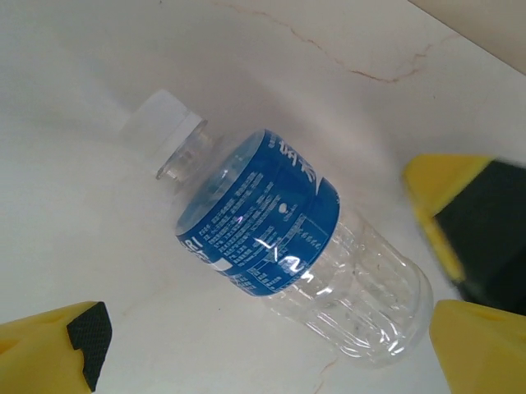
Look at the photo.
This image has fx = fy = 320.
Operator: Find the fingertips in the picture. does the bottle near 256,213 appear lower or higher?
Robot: Higher
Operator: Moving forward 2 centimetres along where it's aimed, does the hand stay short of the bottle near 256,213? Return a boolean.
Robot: True
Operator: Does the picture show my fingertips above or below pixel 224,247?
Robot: Below
